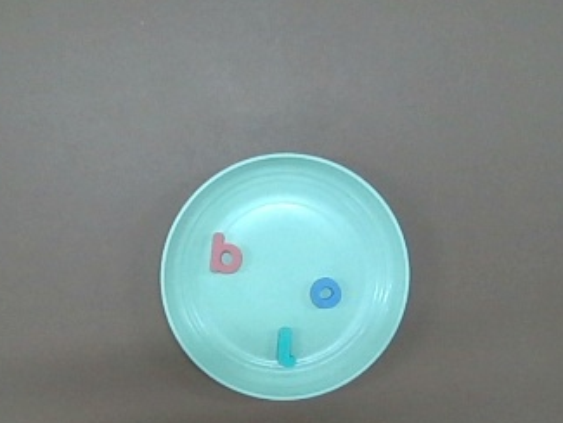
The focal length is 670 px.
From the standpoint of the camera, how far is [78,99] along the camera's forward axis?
1.772 ft

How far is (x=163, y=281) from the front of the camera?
52.0 centimetres

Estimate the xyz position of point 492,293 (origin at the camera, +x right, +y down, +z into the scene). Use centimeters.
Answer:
(17.7, 7.1, 57.6)

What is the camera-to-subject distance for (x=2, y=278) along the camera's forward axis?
53.5 centimetres

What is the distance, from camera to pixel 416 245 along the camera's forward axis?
1.866 ft

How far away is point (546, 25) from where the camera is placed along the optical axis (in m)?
0.577

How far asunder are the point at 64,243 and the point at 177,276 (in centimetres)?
9.8

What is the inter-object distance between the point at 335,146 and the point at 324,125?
0.061 feet

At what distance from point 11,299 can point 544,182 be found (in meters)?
0.453

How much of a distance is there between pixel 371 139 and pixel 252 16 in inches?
5.39

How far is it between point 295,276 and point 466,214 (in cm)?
15.2

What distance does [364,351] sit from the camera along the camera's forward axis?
544 mm

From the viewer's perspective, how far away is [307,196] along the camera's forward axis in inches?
21.76

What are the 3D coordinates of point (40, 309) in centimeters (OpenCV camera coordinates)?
(-20.0, 8.1, 53.8)

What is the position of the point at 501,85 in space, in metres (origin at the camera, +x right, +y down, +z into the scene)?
(0.177, -0.100, 0.574)

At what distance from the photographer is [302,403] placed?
0.561 m

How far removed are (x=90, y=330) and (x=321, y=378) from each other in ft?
0.640

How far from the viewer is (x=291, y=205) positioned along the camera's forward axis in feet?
1.813
